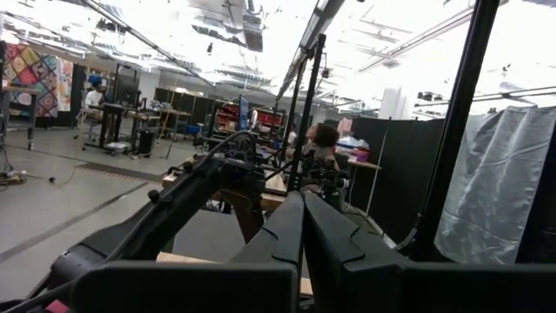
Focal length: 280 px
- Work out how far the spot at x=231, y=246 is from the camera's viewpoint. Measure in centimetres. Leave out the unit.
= 148.8
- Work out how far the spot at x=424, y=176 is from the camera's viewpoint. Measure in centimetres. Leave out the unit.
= 316.5
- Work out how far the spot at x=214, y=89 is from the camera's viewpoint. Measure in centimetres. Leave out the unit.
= 543.7
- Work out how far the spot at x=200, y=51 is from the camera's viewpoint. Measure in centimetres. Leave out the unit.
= 518.1
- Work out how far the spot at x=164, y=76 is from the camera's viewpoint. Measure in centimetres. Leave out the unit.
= 538.0
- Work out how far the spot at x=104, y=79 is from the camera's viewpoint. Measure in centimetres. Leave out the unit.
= 517.8
